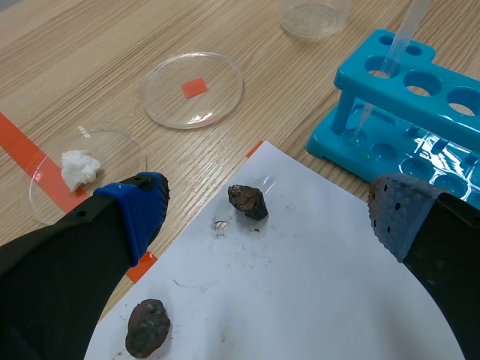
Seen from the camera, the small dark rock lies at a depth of eighteen centimetres.
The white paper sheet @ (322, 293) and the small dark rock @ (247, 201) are seven centimetres apart.
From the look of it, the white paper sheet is seventeen centimetres from the camera.
